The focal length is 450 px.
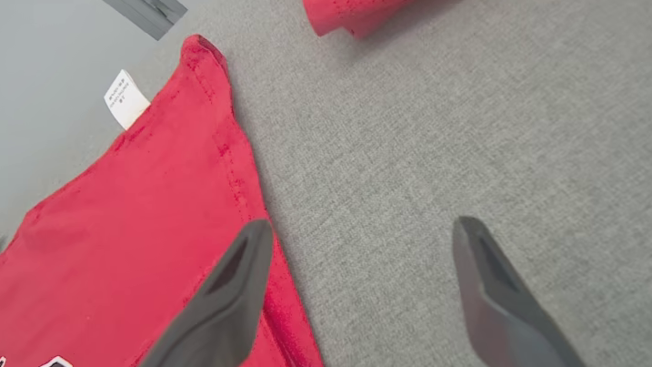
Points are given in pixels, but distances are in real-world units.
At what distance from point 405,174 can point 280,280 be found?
61mm

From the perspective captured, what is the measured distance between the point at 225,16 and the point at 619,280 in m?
0.275

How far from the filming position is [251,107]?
0.753 ft

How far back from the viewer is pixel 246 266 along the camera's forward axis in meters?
0.090

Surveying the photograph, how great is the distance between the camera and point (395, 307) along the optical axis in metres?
0.138

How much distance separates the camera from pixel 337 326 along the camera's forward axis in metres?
0.149

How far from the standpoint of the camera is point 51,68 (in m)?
0.694

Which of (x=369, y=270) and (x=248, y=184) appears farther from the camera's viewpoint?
(x=248, y=184)

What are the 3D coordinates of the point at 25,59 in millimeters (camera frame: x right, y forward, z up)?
(-445, 674, 184)

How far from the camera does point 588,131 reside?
11.9cm

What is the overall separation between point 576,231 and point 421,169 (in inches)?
2.09

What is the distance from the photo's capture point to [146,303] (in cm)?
21.0

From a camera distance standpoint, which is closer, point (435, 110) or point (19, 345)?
point (435, 110)

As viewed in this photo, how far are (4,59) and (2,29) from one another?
0.048 metres

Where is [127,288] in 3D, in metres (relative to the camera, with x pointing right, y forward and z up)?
(-0.096, 0.226, -0.050)

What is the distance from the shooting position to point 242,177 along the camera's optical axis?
206mm

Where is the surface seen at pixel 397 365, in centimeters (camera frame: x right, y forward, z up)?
(2.1, 13.0, -5.2)

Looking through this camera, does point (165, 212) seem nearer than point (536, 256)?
No

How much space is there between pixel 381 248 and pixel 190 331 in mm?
83

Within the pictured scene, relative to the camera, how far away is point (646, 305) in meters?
0.098

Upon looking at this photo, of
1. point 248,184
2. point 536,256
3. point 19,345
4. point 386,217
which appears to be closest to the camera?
point 536,256

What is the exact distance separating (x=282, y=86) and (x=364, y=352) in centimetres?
13.2

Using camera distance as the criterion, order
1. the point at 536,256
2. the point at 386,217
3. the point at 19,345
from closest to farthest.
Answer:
the point at 536,256
the point at 386,217
the point at 19,345
